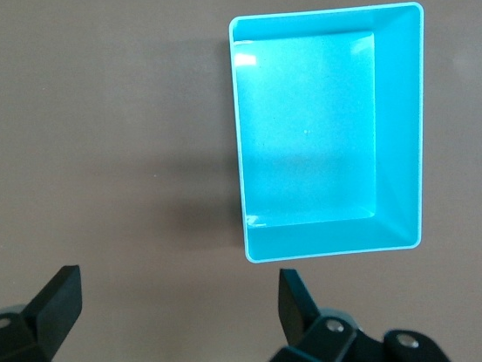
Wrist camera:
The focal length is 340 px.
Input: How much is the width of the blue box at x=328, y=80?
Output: It measures about 254 mm.
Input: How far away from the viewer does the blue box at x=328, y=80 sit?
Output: 523 mm, roughly.
